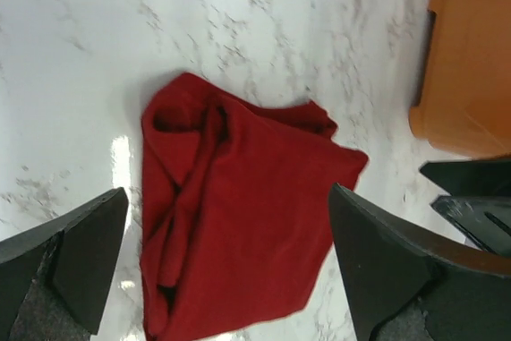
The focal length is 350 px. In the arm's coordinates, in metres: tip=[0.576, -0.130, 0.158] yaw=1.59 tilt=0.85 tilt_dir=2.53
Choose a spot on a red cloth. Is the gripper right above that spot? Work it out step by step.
Red cloth: at (239, 174)
Spot straight below the gripper: (120, 139)
Gap right in the image ≈ 0.089 m
Gap up in the image ≈ -0.037 m
Image right, in the arm's axes = (cos(yaw), sin(yaw)) = (cos(1.59), sin(1.59)) = (-0.019, 1.000)
Image up, in the arm's axes = (-sin(yaw), cos(yaw)) = (-1.000, -0.019)
Move = gap right × image right + gap up × image up = 0.089 × (-0.019, 1.000) + (-0.037) × (-1.000, -0.019) = (0.035, 0.090) m
Goal = tip + move = (0.576, -0.130) + (0.035, 0.090) = (0.611, -0.040) m
Length of the move = √(0.035² + 0.090²) = 0.097 m
Lined up (within 0.02 m)? 0.097 ≥ 0.02, so no
